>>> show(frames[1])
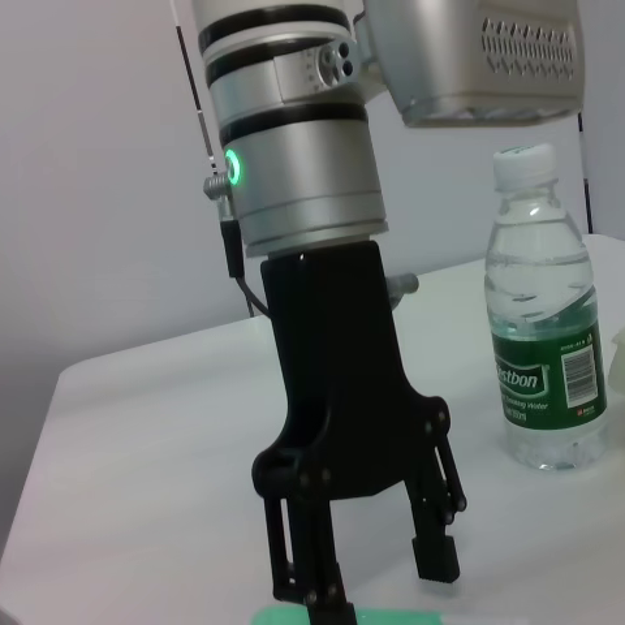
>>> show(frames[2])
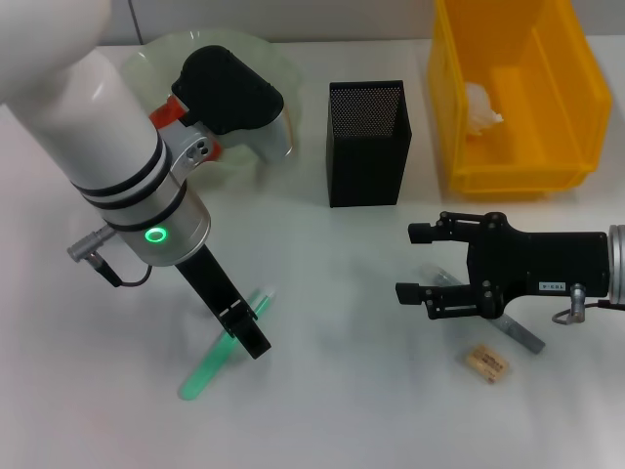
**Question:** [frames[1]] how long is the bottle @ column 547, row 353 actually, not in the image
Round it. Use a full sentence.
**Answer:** The physical length of the bottle @ column 547, row 353 comes to roughly 18 cm.

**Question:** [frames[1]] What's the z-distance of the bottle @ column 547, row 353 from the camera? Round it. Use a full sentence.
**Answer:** As far as I can tell, the bottle @ column 547, row 353 is 41 cm from the camera.

